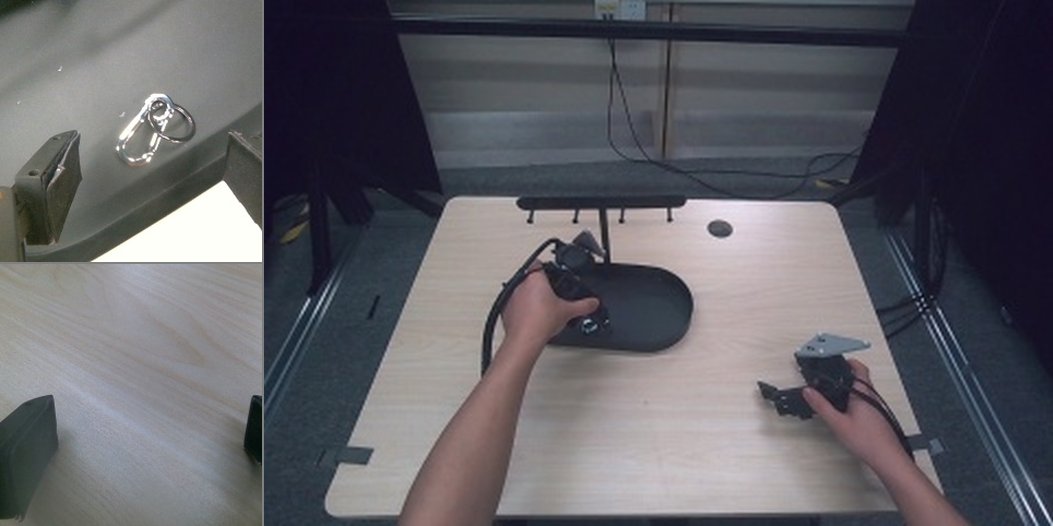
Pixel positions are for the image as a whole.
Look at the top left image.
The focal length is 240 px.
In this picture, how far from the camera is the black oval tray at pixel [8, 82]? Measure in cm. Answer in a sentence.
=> It's about 14.6 centimeters away.
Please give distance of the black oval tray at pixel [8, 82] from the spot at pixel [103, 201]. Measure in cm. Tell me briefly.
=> About 9.5 centimeters.
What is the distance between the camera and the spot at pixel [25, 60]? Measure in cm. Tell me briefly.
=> Maybe 14.7 centimeters.
